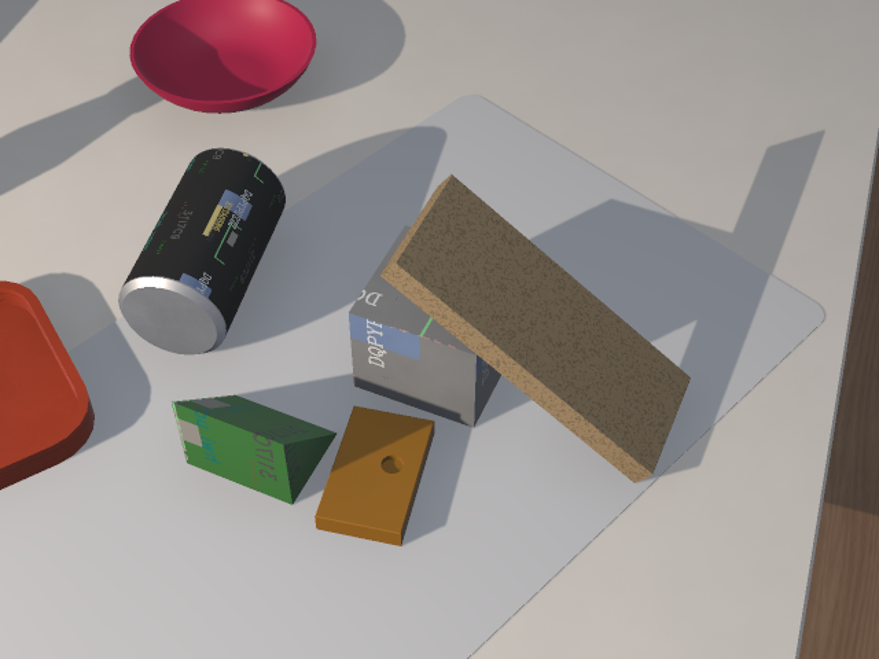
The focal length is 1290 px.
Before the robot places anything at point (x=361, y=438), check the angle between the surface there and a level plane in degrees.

0°

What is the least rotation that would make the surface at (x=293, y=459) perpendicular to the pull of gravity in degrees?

90°

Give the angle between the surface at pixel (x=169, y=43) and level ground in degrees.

44°

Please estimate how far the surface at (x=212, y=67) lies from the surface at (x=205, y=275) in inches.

11 inches

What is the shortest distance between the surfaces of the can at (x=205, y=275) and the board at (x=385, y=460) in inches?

3 inches

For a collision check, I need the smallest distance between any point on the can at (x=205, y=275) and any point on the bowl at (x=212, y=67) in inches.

3 inches

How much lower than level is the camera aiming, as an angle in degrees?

49°

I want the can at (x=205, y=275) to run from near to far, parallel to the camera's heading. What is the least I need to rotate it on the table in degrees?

13°

